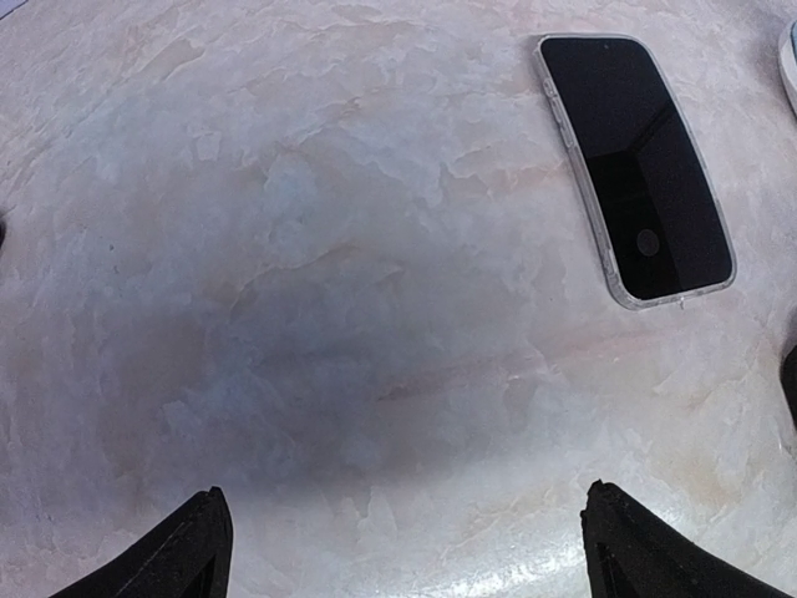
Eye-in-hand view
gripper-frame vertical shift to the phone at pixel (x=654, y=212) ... Up: 4.5 cm
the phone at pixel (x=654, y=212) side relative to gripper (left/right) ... Right
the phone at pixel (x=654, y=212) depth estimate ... 18.0 cm
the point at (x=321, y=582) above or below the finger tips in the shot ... Below
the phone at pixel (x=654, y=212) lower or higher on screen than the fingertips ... Higher
